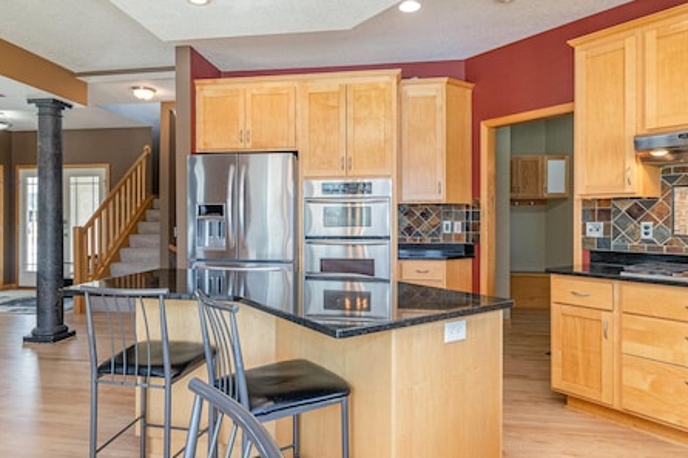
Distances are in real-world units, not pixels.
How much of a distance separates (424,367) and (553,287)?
6.11 ft

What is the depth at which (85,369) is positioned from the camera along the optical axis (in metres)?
4.07

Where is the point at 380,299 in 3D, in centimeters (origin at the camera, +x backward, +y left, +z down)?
(-206, -14, 28)

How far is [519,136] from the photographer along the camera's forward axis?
7.09 m

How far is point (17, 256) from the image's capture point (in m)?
8.47

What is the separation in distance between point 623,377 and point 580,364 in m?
0.25

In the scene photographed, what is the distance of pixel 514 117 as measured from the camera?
4.50 metres

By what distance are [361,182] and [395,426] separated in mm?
2781

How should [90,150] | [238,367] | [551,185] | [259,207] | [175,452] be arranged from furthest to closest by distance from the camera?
[90,150]
[551,185]
[259,207]
[175,452]
[238,367]

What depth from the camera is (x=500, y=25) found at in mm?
4056

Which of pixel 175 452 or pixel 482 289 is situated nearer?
pixel 175 452

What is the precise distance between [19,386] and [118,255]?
3307mm

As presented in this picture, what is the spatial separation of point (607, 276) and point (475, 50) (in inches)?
98.1

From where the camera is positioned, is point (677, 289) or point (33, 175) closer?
point (677, 289)

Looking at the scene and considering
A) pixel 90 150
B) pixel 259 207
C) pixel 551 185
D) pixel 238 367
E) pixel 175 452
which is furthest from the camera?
pixel 90 150

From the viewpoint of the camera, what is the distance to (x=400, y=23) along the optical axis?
3930mm

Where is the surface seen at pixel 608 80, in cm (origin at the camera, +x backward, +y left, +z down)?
(-330, -164, -92)

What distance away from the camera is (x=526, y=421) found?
10.2 feet

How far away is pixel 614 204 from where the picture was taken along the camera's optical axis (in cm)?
360

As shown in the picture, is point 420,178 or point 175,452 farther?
point 420,178

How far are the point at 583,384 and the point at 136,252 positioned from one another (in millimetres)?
5675

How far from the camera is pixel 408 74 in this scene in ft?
16.3

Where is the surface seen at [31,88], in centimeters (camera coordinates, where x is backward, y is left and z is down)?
(-445, 281, -126)
